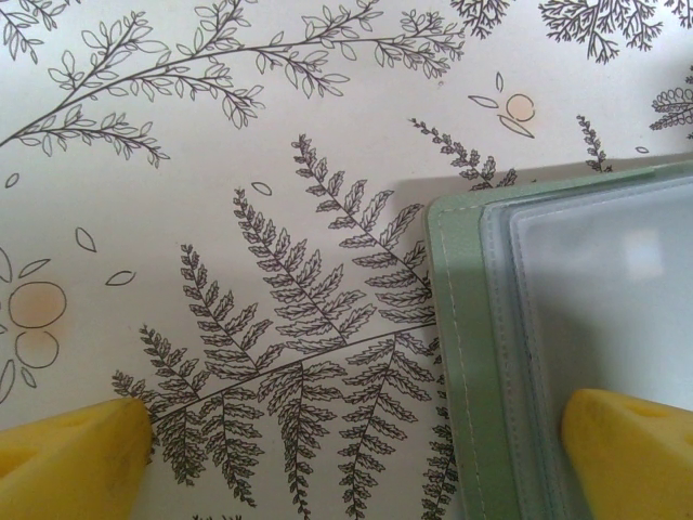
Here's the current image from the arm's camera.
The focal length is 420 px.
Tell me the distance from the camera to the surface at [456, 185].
10.4 cm
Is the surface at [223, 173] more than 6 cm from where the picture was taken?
yes
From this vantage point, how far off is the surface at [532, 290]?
9.4 cm
